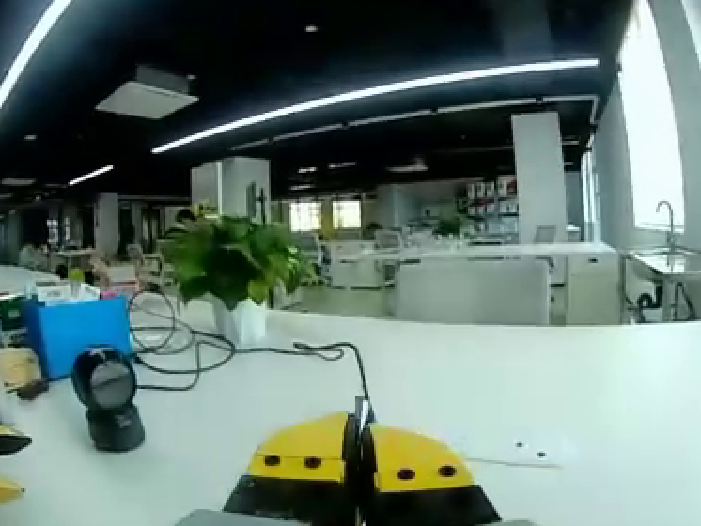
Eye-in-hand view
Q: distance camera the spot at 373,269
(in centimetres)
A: 445.9 centimetres
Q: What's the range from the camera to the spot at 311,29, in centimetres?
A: 294.0 centimetres
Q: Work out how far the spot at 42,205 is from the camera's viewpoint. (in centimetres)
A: 505.4 centimetres
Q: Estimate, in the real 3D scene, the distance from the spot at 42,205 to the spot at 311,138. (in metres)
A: 4.656 metres
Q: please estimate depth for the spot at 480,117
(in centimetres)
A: 459.9 centimetres
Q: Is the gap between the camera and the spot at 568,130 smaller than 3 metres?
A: no
